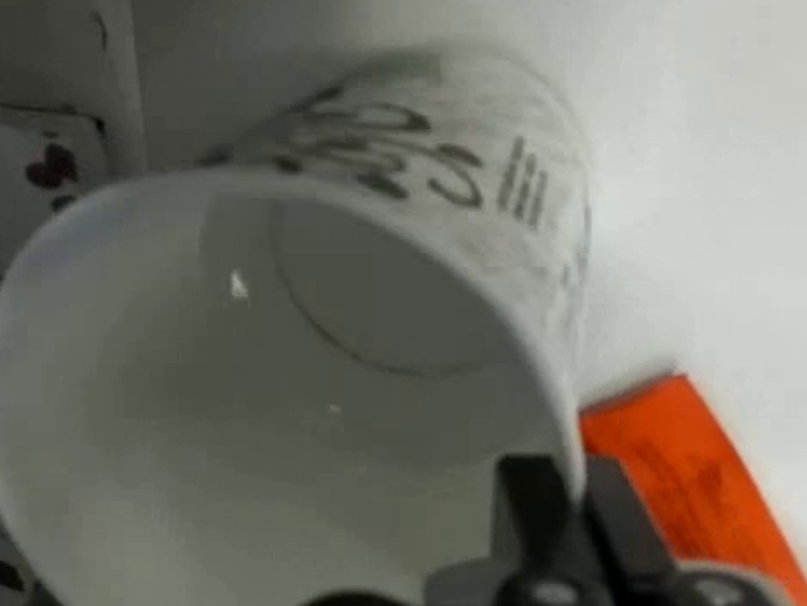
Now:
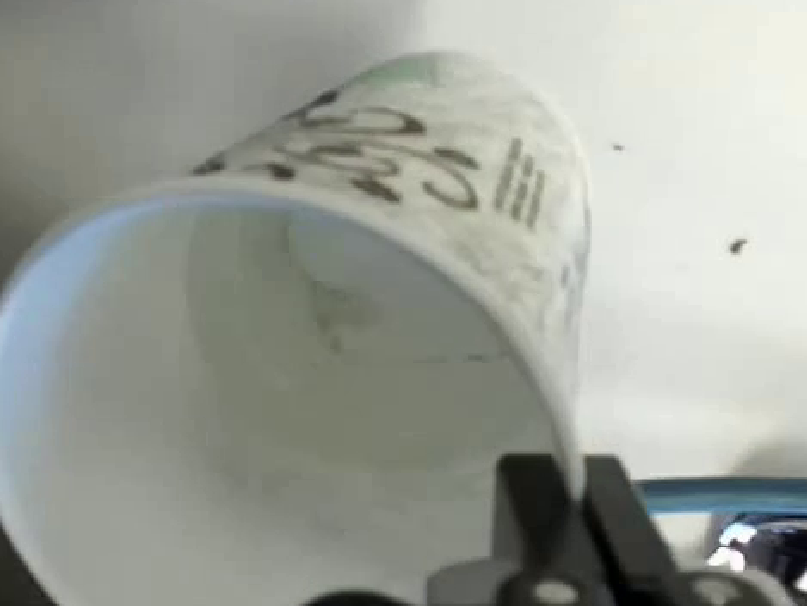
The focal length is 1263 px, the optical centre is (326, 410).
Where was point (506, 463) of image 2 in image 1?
on the gripper
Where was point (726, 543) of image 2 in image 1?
out of view
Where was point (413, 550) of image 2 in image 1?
out of view
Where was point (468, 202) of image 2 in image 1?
moved
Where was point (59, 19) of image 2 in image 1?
out of view
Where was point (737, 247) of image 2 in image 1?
out of view
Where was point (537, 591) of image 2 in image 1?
on the gripper
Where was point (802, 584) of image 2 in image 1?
out of view
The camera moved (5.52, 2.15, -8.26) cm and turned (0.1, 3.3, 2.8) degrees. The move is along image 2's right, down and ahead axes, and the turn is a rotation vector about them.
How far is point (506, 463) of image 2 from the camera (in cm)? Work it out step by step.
Match in image 1: it moves with the camera, so can't triangulate
Estimated depth: about 16.5 cm
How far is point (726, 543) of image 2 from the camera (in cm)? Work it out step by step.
Match in image 1: out of view, so can't triangulate
Estimated depth: about 34.5 cm
